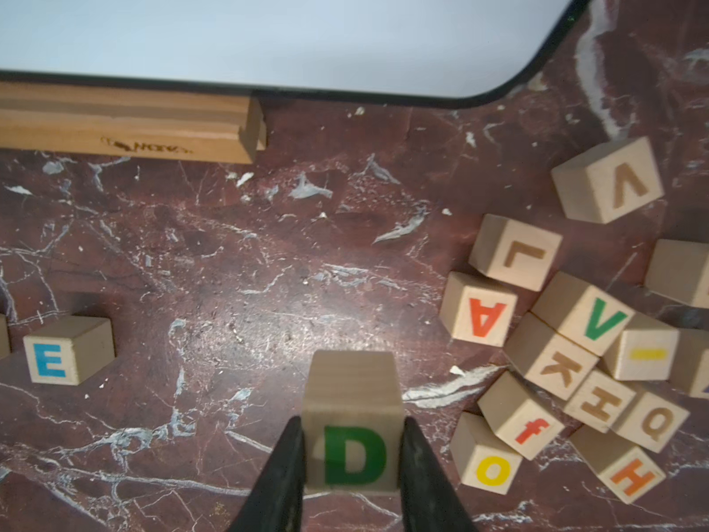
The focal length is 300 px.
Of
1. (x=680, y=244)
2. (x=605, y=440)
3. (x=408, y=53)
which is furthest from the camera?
(x=605, y=440)

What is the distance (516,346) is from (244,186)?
19.2 centimetres

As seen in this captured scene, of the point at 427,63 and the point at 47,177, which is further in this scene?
the point at 47,177

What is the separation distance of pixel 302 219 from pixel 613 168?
0.164 meters

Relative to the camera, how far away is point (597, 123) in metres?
0.170

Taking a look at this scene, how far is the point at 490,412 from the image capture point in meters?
0.195

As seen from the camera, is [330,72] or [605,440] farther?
[605,440]

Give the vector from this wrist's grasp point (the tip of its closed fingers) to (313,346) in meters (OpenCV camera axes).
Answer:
(-0.027, 0.002, 0.109)

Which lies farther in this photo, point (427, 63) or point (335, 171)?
point (335, 171)

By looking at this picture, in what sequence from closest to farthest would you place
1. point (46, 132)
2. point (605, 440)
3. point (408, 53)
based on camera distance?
point (408, 53) < point (46, 132) < point (605, 440)

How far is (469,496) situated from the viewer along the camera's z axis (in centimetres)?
23.0

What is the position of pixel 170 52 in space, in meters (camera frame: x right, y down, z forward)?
(-0.067, -0.072, 0.106)

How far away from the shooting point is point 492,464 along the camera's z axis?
18.8 cm

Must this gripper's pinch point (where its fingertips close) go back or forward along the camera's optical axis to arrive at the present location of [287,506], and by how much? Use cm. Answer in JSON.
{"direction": "back", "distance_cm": 2.5}

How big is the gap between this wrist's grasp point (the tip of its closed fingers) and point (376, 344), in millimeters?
108

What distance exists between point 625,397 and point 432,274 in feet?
0.414

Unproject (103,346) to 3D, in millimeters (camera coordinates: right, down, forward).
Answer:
(-167, 49, 198)

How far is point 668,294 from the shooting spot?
0.569 feet

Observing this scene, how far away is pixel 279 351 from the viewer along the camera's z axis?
20.6 cm

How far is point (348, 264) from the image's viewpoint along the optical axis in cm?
19.1

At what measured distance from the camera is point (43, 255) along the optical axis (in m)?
0.194

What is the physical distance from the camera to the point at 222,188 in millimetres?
182

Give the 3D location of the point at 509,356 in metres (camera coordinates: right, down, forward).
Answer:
(0.098, 0.054, 0.192)

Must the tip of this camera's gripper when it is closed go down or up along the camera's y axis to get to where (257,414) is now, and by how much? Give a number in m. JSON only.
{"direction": "down", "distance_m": 0.051}

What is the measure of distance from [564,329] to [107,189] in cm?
28.1

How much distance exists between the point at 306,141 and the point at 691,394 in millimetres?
261

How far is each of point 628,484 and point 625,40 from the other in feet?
0.794
